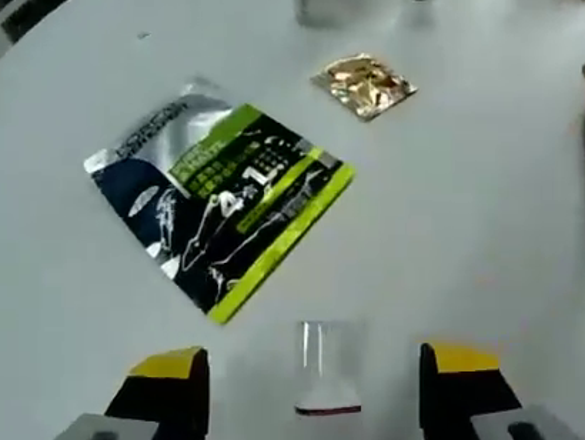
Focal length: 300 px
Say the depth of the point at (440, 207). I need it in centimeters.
The point at (440, 207) sits about 26.7 centimeters away.
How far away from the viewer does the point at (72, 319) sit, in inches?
Looks like 9.9 inches.
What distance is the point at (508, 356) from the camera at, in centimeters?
Looks like 20.2 centimeters.
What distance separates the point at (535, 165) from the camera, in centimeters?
Maybe 27.7 centimeters.
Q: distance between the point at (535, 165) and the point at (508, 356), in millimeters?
229 millimeters or so.
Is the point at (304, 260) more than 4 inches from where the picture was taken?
yes
